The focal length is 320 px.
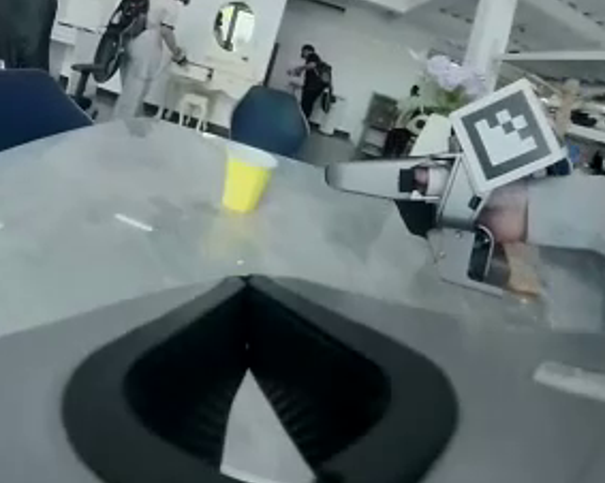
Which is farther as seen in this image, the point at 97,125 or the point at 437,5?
the point at 437,5

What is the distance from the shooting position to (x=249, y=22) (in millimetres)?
2810

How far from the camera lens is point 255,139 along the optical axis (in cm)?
169.7

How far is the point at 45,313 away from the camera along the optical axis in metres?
0.196

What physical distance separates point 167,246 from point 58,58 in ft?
12.695

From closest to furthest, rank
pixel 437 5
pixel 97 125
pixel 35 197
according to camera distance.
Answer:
1. pixel 35 197
2. pixel 97 125
3. pixel 437 5

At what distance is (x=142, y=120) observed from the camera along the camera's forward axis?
635 millimetres

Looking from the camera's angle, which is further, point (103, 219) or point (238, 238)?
point (238, 238)

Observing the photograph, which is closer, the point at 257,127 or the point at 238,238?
the point at 238,238

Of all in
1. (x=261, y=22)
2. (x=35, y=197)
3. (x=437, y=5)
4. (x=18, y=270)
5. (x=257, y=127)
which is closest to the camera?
(x=18, y=270)

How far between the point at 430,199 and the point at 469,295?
252 mm

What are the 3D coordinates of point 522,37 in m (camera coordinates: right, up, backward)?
(3.411, 2.634, -3.773)

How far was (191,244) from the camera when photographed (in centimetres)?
34.1

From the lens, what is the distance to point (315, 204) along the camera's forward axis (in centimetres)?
57.5

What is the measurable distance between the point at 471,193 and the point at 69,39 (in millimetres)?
3880

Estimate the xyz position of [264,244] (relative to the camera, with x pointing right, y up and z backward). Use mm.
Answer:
(-45, -5, -397)

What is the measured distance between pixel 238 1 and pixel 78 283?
354.1cm

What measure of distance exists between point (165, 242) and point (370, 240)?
311 mm

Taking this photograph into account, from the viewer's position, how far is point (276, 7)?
2782mm

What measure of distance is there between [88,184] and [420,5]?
4916 millimetres

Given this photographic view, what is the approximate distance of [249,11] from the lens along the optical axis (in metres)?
2.755

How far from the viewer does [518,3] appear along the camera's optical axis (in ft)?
8.496

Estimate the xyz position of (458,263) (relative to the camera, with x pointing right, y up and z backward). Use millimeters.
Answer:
(125, -23, -267)
